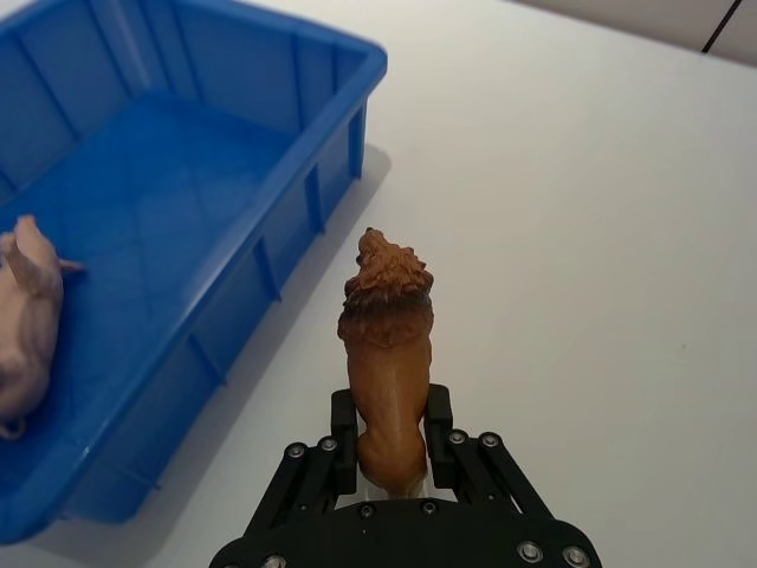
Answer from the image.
Check the length of the brown doll.
Options: 154 mm | 286 mm | 83 mm | 531 mm
-> 83 mm
In the real world, how wide is the brown doll?
Options: 17 mm | 29 mm | 6 mm | 10 mm
-> 29 mm
i need the depth for the brown doll
Options: 156 mm | 73 mm
-> 156 mm
